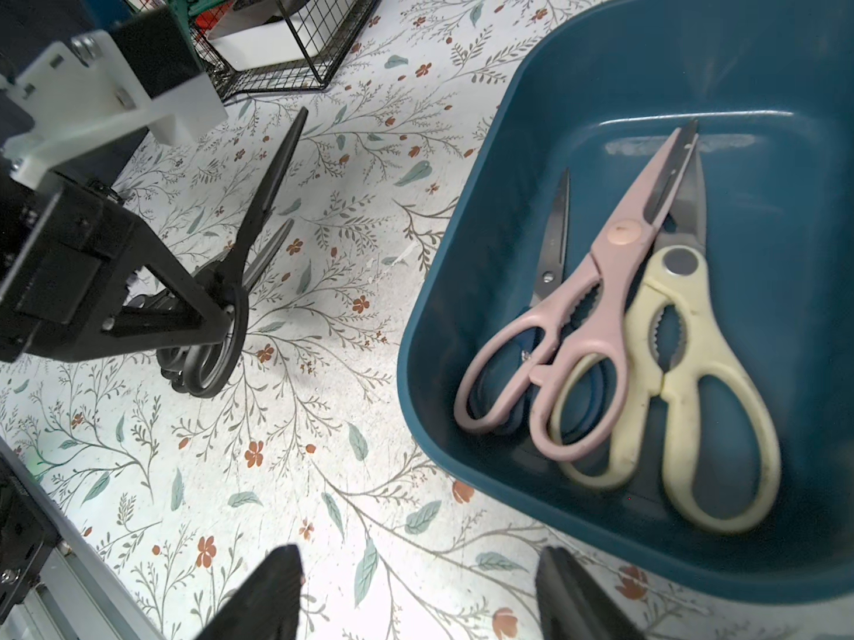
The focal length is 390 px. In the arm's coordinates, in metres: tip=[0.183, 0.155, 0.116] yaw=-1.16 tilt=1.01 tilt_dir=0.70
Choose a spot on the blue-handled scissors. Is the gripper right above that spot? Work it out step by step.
Blue-handled scissors: pixel (511, 351)
Where the gripper would land: (520, 568)
Gap right in the picture ≈ 0.007 m, ignoring height (the point only appears left of the landing spot because of the viewpoint)
Gap up in the picture ≈ 0.102 m
Picture right, in the arm's axes = (cos(yaw), sin(yaw)) = (cos(-1.16), sin(-1.16)) = (0.399, -0.917)
Picture up, in the arm's axes = (-sin(yaw), cos(yaw)) = (0.917, 0.399)
Move = gap right × picture right + gap up × picture up = 0.007 × (0.399, -0.917) + 0.102 × (0.917, 0.399) = (0.096, 0.034) m
Goal = tip + move = (0.183, 0.155) + (0.096, 0.034) = (0.279, 0.189) m
Distance to move = √(0.096² + 0.034²) = 0.102 m
Lined up (within 0.02 m)? 0.102 ≥ 0.02, so no
